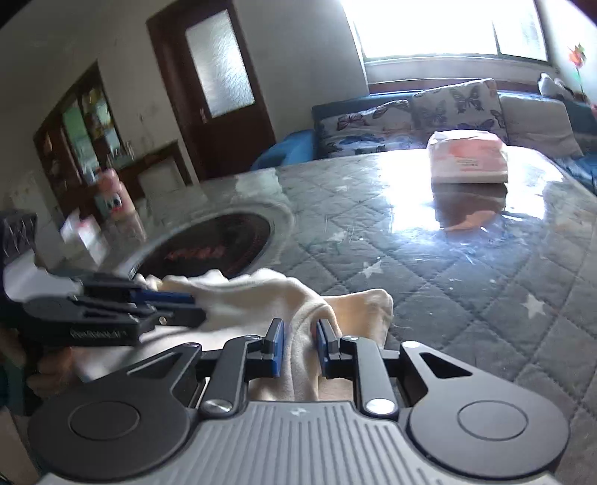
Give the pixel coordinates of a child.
I can't spot any child.
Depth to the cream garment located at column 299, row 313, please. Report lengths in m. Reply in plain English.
Roughly 0.171 m from the viewpoint.
